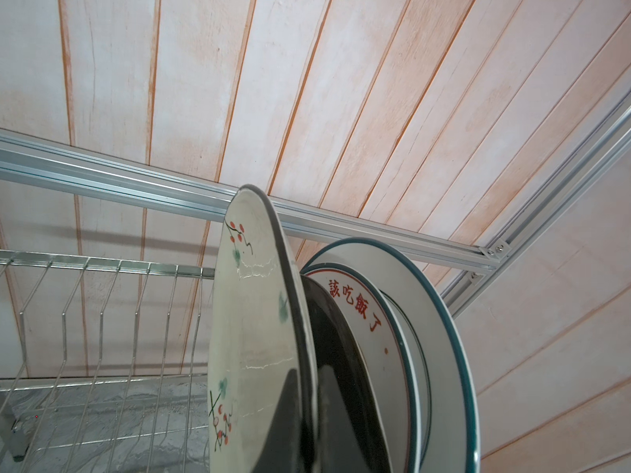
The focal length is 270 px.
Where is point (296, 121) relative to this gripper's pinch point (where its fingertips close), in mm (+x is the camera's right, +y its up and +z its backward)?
(-22, 177, -216)

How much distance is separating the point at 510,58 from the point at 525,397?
48.9cm

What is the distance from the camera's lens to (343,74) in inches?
11.55

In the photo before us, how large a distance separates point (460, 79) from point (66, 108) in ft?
1.427

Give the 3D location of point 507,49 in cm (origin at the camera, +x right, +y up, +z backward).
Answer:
(22.6, 20.6, -31.3)

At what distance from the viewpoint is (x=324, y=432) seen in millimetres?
68

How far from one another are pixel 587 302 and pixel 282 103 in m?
0.521

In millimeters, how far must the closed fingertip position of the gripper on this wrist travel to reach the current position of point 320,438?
31

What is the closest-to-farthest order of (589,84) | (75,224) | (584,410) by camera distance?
1. (75,224)
2. (589,84)
3. (584,410)

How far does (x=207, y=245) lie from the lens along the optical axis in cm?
37.9

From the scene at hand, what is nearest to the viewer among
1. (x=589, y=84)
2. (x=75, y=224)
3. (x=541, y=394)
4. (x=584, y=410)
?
(x=75, y=224)

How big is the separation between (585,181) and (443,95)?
28.3cm

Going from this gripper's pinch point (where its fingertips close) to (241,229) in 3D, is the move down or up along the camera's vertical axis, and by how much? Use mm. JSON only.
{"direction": "up", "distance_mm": 53}

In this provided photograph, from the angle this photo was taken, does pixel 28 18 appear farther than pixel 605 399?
No

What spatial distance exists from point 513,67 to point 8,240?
647mm

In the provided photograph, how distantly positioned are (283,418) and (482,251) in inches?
20.94

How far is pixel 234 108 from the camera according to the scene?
290mm

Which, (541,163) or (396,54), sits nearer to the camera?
(396,54)

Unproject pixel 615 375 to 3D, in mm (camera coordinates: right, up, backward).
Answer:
(412, -179, -374)

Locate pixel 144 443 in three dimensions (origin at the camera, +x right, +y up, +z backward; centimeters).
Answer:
(-26.6, -30.0, -41.0)

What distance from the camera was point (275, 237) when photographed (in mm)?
96

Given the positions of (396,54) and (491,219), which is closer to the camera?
(396,54)

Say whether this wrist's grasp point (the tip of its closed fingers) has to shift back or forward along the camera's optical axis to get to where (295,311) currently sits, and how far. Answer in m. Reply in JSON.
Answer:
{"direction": "back", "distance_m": 0.017}

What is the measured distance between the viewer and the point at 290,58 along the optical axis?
27.4 cm

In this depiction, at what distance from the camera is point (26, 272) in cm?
34.5

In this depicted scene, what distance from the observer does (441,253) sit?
455mm

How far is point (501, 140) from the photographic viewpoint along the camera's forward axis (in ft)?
1.261
